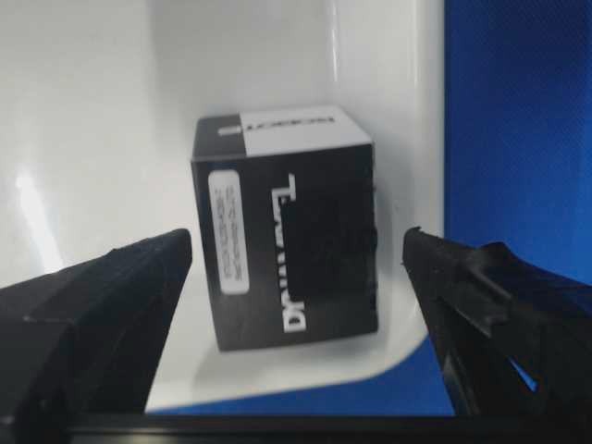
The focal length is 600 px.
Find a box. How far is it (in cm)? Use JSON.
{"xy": [288, 232], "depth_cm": 14.7}
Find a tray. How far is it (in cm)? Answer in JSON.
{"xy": [93, 139], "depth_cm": 19.8}
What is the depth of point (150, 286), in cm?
12.4
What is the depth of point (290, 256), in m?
0.150
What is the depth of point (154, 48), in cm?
18.9
